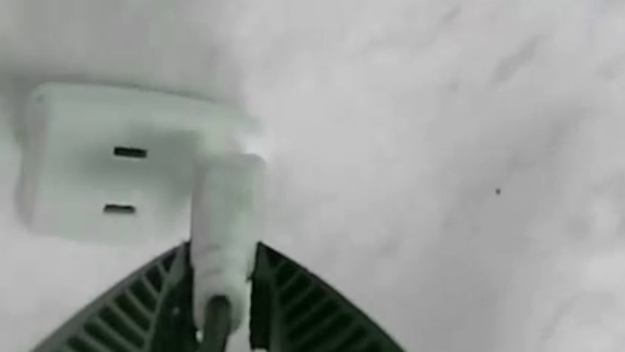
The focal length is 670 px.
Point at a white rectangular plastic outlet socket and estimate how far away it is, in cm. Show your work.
Location: (112, 152)
Opposite edges: (131, 241), (144, 90)
Size in pixels = √((144 − 131)² + (241 − 90)²) = 152 px
Real size ≈ 3.8 cm
Distance = focal length × real size ÷ size in pixels = 670 × 3.8 ÷ 152 = 16.8 cm
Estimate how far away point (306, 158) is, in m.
0.171
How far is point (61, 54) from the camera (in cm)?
15.0
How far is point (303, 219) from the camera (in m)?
0.176
